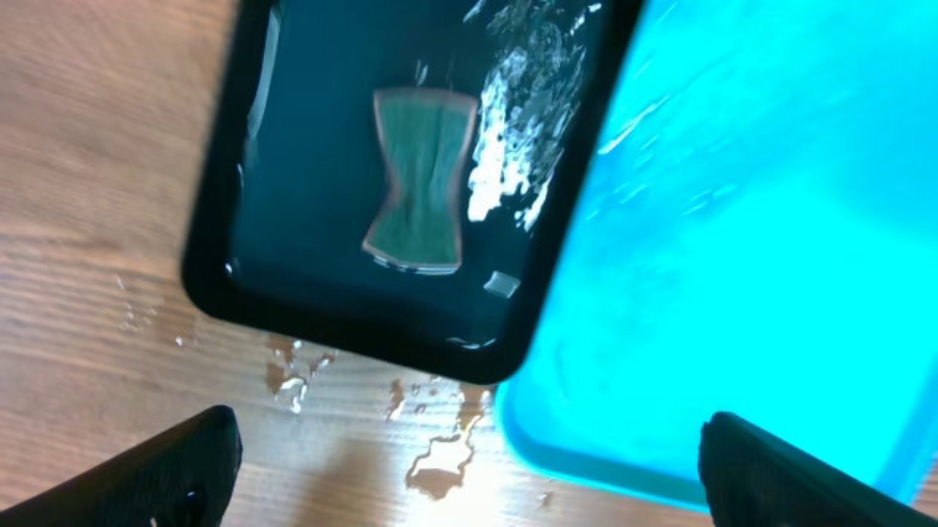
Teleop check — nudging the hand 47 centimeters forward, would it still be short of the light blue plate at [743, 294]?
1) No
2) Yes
1
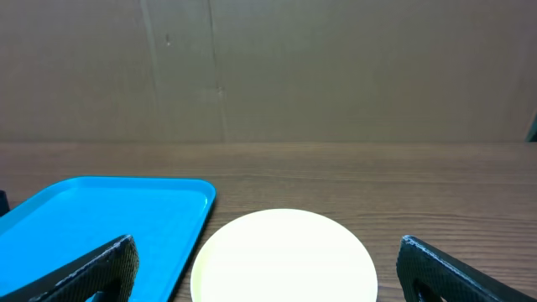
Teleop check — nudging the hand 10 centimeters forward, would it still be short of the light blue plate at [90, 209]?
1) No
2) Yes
2
